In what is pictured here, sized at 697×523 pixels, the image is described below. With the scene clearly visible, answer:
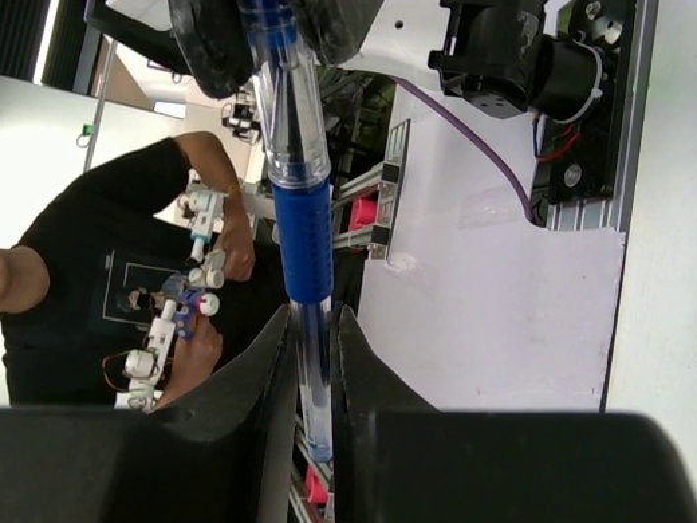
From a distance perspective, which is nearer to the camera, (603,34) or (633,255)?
(633,255)

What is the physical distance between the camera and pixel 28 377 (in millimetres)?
1020

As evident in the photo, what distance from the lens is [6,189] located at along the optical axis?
3255 mm

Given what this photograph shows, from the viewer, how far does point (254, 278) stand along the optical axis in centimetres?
114.0

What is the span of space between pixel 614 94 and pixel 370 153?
276.6cm

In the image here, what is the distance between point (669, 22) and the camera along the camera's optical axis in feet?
1.280

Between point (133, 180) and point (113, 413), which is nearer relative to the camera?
point (113, 413)

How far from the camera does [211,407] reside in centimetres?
7.5

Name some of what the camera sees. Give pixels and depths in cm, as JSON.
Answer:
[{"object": "person", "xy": [73, 274], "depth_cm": 106.9}, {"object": "pen", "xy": [304, 227], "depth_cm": 9.7}]

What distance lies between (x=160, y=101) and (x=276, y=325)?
12.525ft

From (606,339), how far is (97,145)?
11.847ft

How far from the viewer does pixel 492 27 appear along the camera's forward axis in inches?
14.86

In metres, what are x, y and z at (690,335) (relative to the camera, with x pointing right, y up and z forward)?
(0.215, -0.047, 0.329)

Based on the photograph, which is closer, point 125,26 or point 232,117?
point 125,26

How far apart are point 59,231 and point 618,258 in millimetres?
1066

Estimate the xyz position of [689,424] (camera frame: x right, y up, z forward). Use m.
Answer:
(0.207, -0.099, 0.320)

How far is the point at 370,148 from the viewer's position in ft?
10.310

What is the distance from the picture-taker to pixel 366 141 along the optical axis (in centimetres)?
326.1
